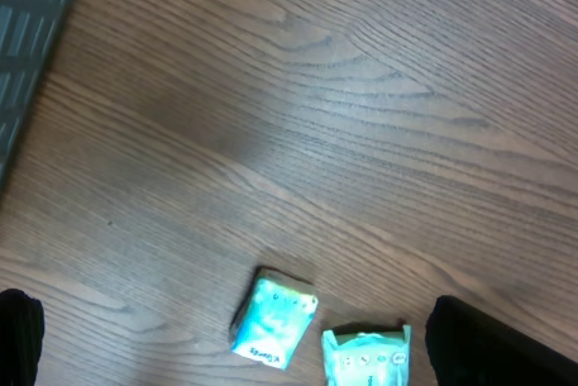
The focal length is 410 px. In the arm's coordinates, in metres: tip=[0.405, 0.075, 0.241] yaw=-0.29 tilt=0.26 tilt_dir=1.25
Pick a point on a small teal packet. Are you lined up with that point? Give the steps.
Small teal packet: at (277, 311)
Spot straight below the gripper: (227, 151)
Error right in the image ≈ 0.041 m
Error up in the image ≈ -0.129 m
Image right, in the arm's axes = (cos(yaw), sin(yaw)) = (cos(-0.29), sin(-0.29)) = (0.958, -0.286)
Image up, in the arm's axes = (-sin(yaw), cos(yaw)) = (0.286, 0.958)
Move = error right * image right + error up * image up = 0.041 * (0.958, -0.286) + (-0.129) * (0.286, 0.958) = (0.002, -0.135) m
New position = tip + move = (0.405, 0.075) + (0.002, -0.135) = (0.407, -0.060) m
Distance to move = sqrt(0.002^2 + (-0.135)^2) = 0.135 m
Lined up (within 0.02 m)? 0.135 >= 0.02, so no
